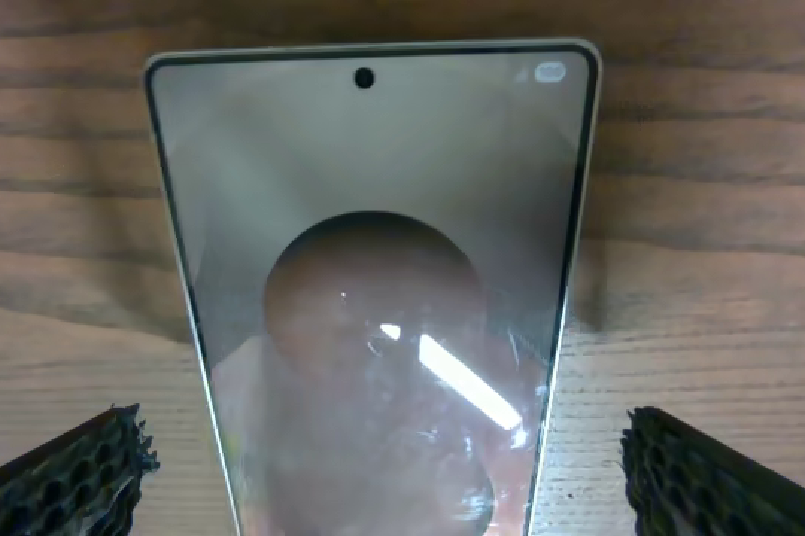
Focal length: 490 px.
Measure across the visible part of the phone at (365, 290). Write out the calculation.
Actual size ≈ 7.7 cm
Endpoints: (187, 294), (567, 286)
Apparent size = √((567 − 187)² + (294 − 286)²) = 380 px
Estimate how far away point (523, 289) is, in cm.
9.6
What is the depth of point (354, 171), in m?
0.09
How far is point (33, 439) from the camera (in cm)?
13.0
